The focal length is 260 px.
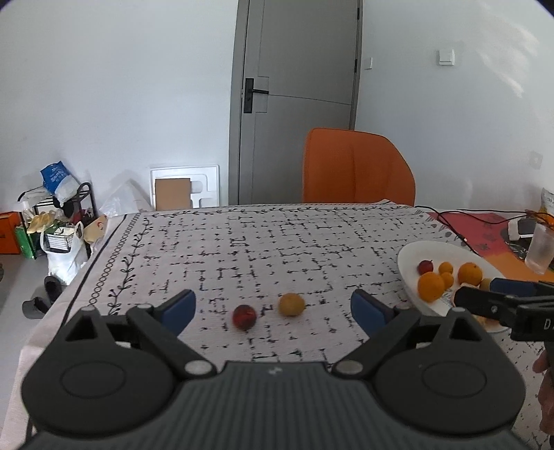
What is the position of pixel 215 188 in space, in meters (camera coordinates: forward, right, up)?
(1.689, -0.396, 0.290)

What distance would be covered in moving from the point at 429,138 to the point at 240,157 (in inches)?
45.79

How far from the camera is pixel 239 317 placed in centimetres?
24.2

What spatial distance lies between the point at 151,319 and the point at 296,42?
1822mm

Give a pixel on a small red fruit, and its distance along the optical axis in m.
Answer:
(244,316), 0.242 m

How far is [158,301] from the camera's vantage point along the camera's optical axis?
264 millimetres

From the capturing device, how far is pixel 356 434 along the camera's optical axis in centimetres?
3.7

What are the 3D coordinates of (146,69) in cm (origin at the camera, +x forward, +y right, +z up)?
(123.7, -80.6, 101.6)

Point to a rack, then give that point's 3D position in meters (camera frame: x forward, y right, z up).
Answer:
(55, 215), at (1.306, -1.523, 0.112)

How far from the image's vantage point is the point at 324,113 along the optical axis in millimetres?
1645

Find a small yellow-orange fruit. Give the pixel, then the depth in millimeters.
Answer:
(292,305), 261 millimeters

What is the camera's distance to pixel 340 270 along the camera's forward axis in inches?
13.51

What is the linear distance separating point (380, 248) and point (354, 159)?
539 millimetres

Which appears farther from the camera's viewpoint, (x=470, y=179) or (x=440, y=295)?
(x=470, y=179)

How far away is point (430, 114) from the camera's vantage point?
1004 mm

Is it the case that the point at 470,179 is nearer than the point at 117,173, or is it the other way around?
the point at 470,179

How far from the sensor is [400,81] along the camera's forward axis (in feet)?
3.803

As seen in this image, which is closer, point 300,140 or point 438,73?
point 438,73

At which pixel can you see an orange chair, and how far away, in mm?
(357, 166), 861 mm

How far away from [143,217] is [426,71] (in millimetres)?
1378

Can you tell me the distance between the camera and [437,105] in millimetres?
946

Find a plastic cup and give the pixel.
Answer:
(540, 249)
